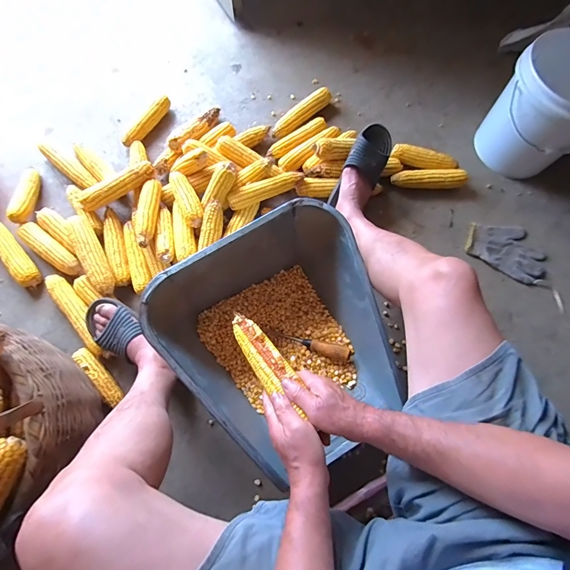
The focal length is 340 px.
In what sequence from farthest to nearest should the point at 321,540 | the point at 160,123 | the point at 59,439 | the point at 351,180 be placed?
the point at 160,123 > the point at 351,180 > the point at 59,439 > the point at 321,540

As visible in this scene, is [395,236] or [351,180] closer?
[395,236]

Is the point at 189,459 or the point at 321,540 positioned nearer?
the point at 321,540

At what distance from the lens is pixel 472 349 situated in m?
0.45

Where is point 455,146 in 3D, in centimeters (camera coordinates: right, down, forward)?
(56.8, -46.1, 113.4)

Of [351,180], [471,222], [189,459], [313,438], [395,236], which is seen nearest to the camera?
[313,438]

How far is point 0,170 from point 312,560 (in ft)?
4.16

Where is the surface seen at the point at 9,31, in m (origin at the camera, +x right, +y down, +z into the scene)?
(-1.018, -0.937, 1.259)

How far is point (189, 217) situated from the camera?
0.84 meters

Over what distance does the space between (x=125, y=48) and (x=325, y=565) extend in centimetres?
158.7

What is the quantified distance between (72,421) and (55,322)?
400 mm

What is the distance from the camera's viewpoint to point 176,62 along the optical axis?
1.20m

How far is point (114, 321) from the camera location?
30.37 inches

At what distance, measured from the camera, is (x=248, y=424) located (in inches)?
26.60

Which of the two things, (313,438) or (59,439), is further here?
(59,439)

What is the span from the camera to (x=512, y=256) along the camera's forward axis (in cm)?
95.5

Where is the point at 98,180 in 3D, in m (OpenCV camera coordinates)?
(-0.529, -0.296, 0.962)

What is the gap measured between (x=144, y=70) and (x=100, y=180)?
1.700 ft

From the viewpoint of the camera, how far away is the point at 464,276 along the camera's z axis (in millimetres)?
487

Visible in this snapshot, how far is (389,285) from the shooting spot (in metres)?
0.63

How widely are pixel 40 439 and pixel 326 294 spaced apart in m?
0.60

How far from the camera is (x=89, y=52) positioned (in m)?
1.24

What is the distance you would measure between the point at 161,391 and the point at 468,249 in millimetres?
867
